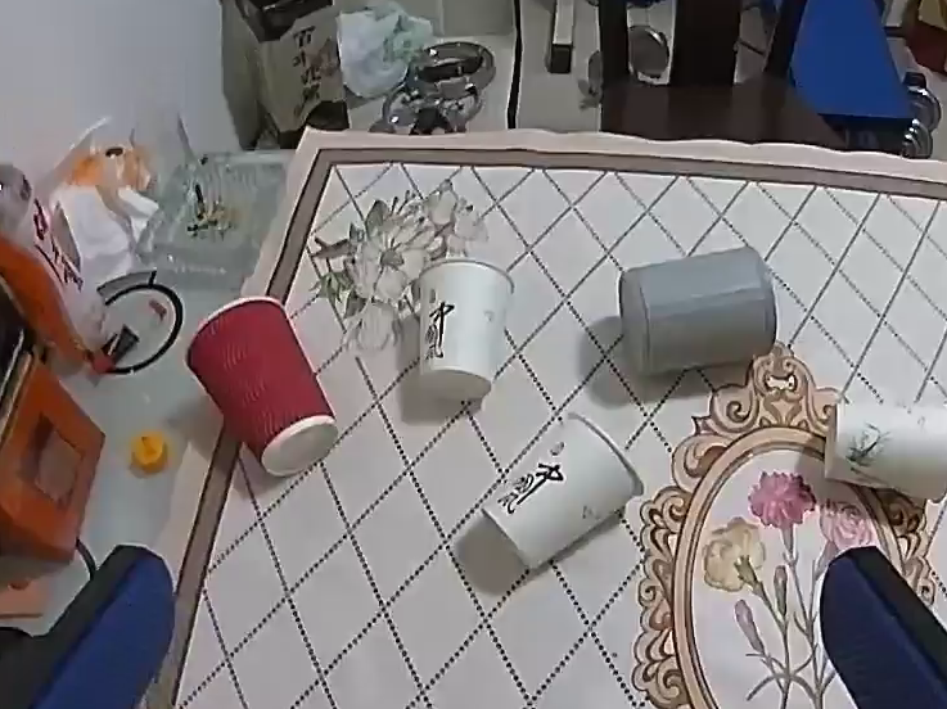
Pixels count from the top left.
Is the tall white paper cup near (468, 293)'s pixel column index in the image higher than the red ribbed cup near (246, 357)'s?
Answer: Yes
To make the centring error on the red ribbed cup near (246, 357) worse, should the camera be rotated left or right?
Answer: Right
